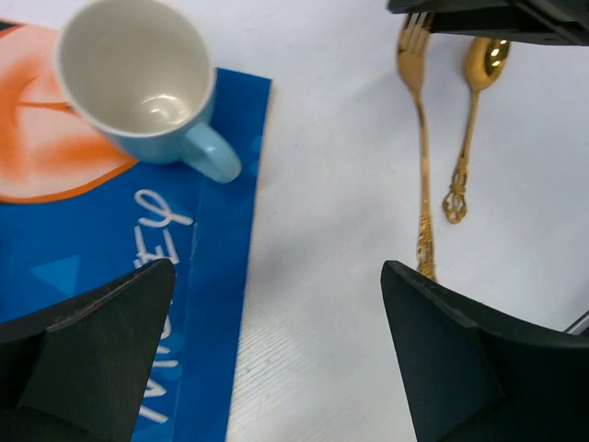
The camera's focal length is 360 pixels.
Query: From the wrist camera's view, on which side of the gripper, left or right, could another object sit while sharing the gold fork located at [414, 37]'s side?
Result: right
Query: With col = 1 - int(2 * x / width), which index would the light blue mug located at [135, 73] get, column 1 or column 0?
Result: column 1
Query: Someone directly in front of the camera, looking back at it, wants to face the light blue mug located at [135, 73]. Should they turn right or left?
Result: right
